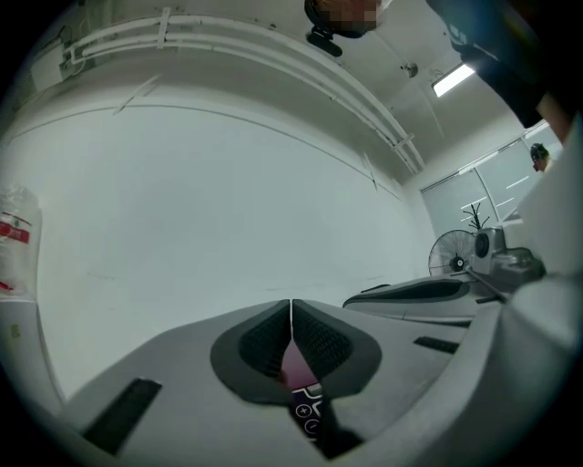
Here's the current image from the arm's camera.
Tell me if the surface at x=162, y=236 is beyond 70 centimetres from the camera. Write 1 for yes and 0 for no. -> 0
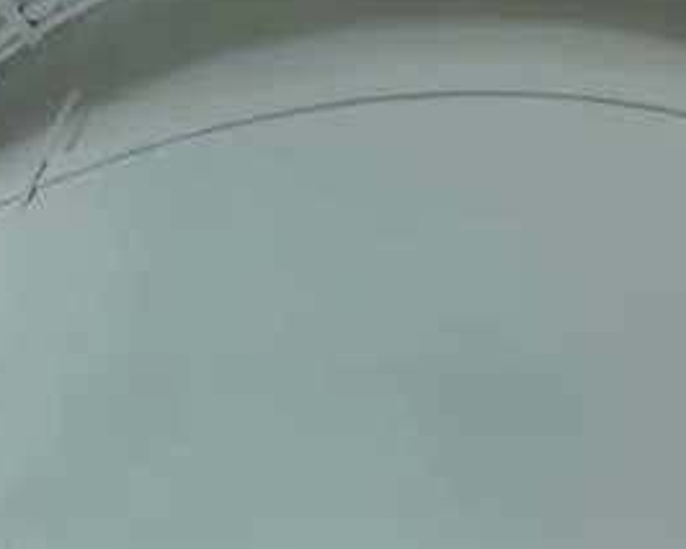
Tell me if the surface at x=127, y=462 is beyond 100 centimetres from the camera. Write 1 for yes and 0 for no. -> 0
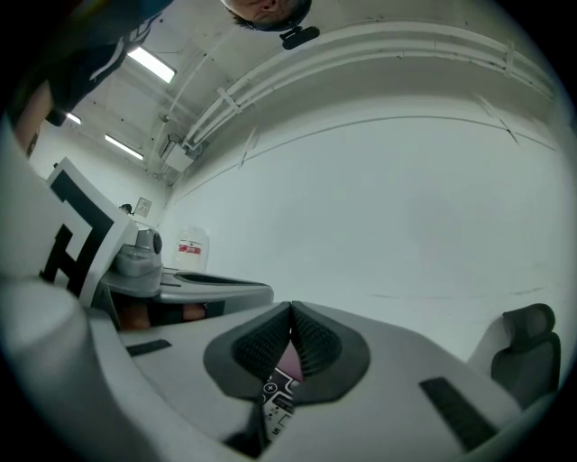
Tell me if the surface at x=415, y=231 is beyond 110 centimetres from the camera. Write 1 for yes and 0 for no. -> 0
